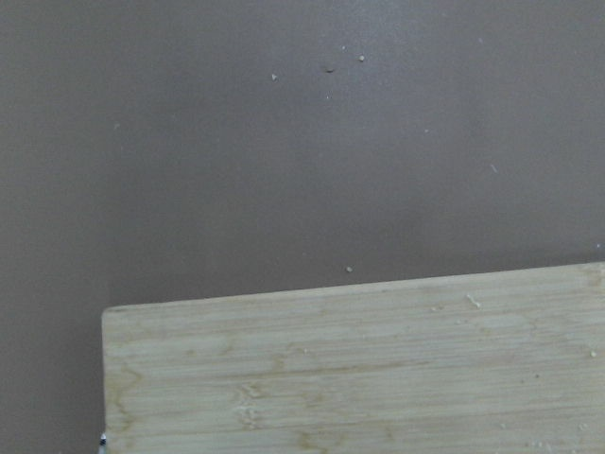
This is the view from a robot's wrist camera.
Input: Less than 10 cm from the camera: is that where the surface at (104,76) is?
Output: no
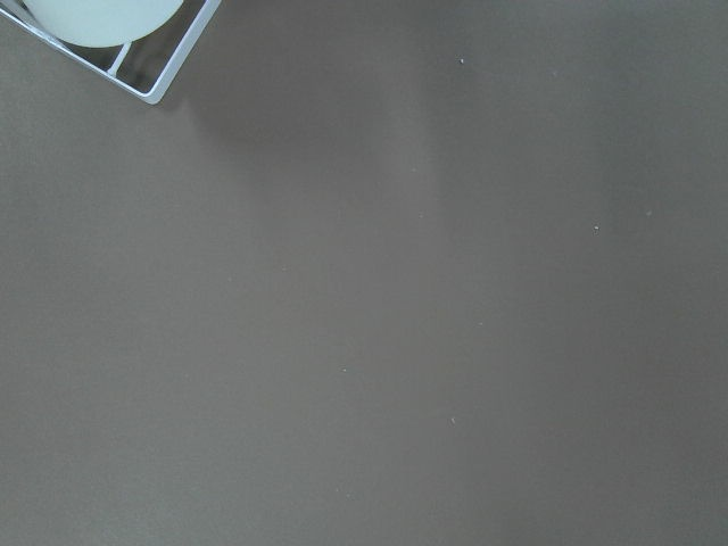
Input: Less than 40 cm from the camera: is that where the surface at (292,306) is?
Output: yes
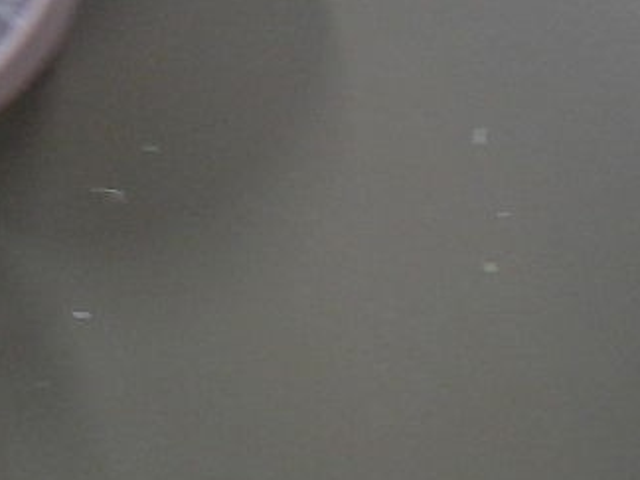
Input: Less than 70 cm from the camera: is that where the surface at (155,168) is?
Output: yes
